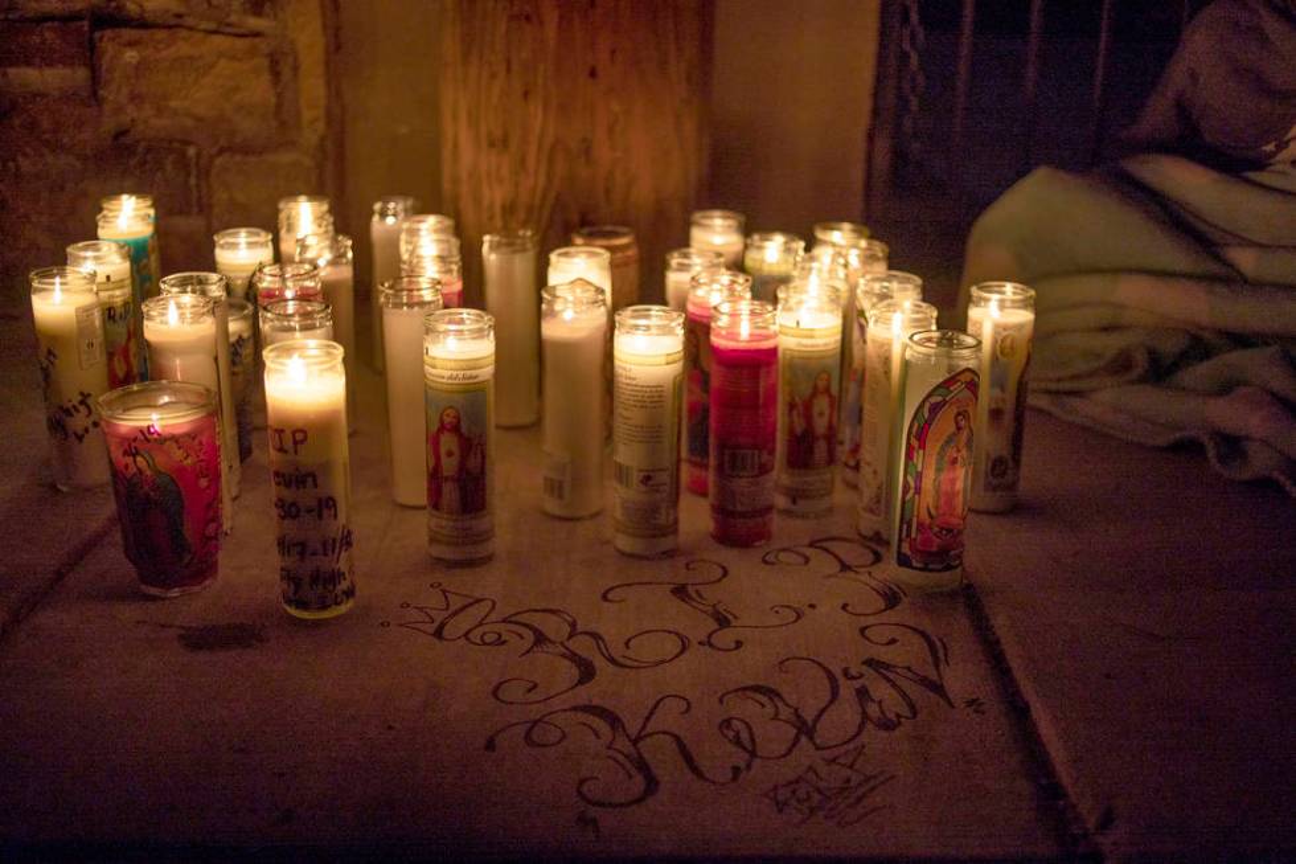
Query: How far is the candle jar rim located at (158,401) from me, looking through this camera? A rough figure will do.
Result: Around 1.6 m.
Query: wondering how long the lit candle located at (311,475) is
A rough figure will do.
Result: That's around 0.2 m.
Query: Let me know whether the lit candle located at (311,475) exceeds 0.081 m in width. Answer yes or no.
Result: no
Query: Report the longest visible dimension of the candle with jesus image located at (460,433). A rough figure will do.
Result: I'd say 0.2 m.
